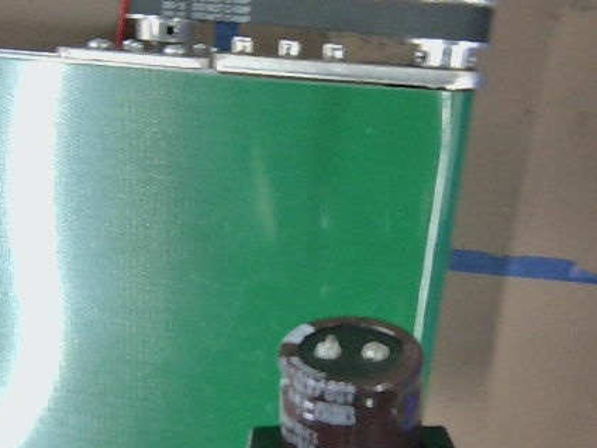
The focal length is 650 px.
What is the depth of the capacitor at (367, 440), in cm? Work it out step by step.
True span ≈ 2.8 cm
Edges: (283, 440), (418, 440)
Span in pixels = 418 - 283 = 135 px
Depth = focal length · true span / span in pixels = 650 · 2.8 / 135 = 13.5 cm
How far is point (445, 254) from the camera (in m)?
0.212
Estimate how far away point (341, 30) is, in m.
0.197
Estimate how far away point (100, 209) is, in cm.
21.4
